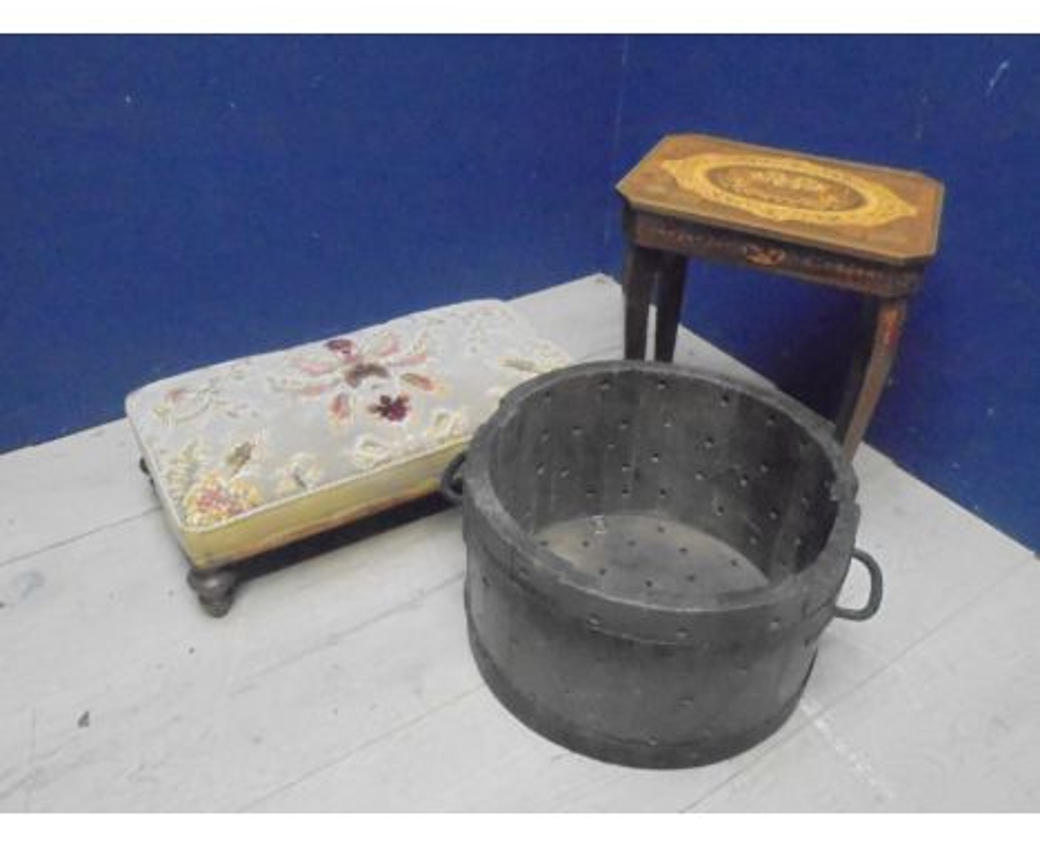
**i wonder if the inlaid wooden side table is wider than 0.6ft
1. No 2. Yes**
2.

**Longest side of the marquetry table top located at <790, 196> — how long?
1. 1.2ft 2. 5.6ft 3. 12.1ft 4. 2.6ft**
1.

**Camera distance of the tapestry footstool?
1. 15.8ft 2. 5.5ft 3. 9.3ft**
2.

